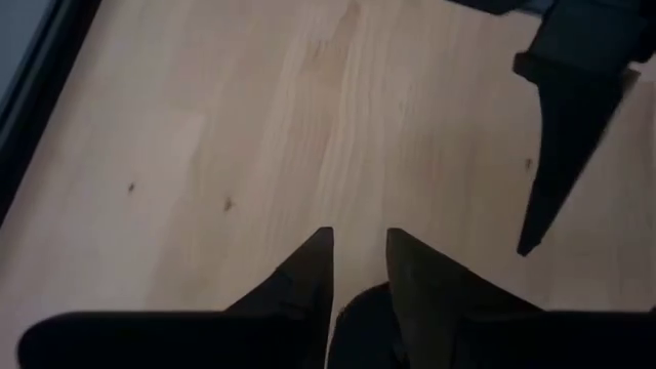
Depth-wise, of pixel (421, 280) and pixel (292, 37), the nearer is pixel (421, 280).
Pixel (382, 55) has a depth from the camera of 218 mm.
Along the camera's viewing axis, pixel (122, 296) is 205 mm out.
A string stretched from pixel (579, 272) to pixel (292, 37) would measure 225 mm.
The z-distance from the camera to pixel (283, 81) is 225 mm.
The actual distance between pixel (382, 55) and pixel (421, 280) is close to 179 mm.
